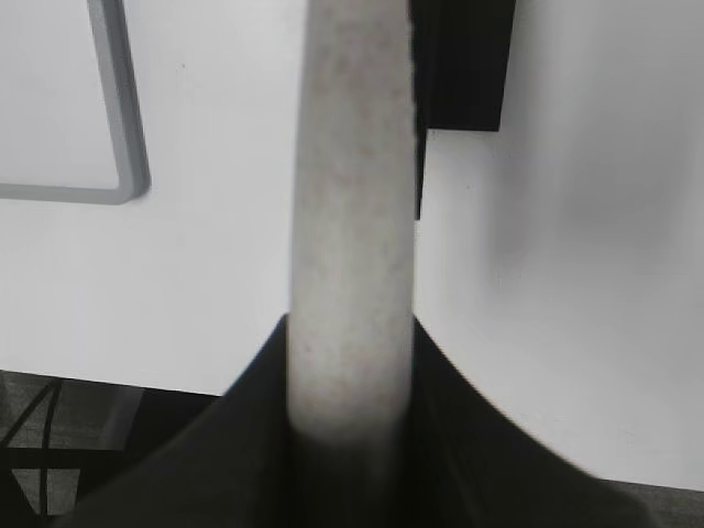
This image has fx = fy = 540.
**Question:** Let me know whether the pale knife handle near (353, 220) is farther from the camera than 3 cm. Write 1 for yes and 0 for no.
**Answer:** 1

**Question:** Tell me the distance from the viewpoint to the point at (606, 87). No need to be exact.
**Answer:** 9 in.

